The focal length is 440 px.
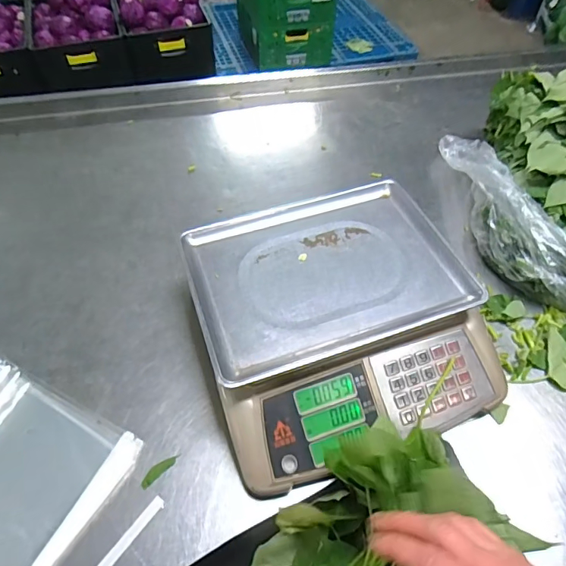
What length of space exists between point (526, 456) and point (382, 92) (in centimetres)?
80.9

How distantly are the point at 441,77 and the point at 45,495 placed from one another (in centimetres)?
110.9

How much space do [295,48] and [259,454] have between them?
212.6 centimetres

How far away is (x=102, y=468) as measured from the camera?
20.17 inches

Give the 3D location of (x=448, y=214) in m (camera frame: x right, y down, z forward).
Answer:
(0.319, -0.132, 0.848)

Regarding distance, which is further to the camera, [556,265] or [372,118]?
[372,118]

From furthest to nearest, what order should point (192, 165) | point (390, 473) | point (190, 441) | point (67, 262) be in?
1. point (192, 165)
2. point (67, 262)
3. point (190, 441)
4. point (390, 473)

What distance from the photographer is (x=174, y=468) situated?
1.702 ft

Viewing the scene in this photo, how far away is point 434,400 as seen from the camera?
0.527 metres

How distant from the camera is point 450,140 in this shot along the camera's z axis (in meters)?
0.862

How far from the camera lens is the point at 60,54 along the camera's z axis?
1.883m

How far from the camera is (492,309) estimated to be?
0.644 metres

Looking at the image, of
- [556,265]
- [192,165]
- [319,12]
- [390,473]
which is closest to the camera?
[390,473]

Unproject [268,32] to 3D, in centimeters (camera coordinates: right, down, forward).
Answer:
(-6.7, -119.7, 210.3)

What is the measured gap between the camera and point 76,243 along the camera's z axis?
2.427 feet

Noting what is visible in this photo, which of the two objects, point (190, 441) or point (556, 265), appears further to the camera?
point (556, 265)

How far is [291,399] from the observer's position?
0.502 metres

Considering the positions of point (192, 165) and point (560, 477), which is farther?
point (192, 165)

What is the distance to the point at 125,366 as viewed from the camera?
603mm

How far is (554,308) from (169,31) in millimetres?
1988

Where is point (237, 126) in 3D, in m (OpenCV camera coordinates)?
(-0.097, -0.332, 0.933)

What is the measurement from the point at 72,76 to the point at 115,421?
6.160 ft

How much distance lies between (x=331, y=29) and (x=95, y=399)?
206.9 centimetres
